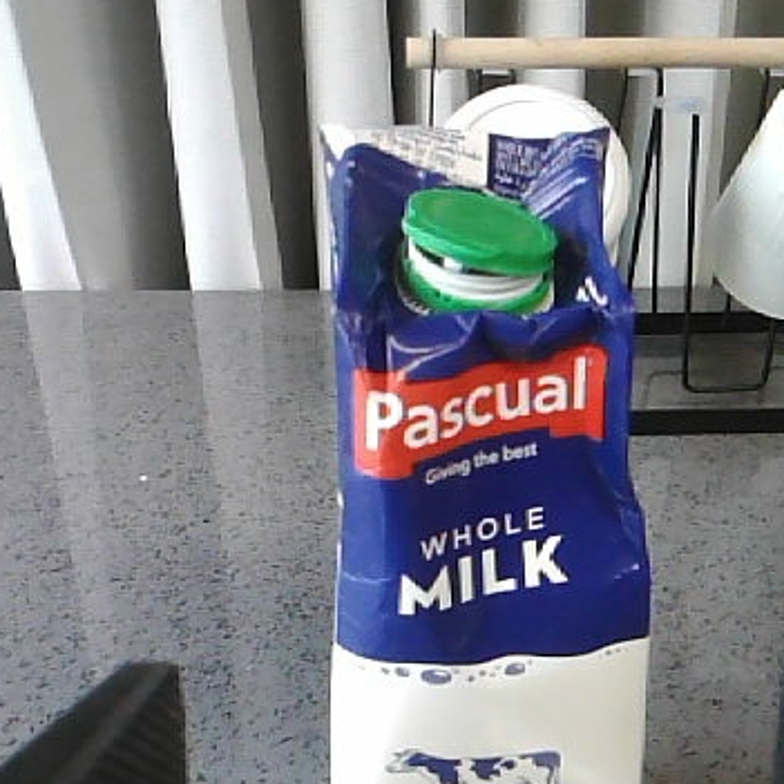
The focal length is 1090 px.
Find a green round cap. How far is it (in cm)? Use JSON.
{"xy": [474, 228], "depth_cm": 20.8}
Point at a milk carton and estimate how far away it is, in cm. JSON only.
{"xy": [494, 575], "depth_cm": 22.4}
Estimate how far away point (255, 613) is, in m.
0.417
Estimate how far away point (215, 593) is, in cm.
42.8
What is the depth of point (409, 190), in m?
0.227
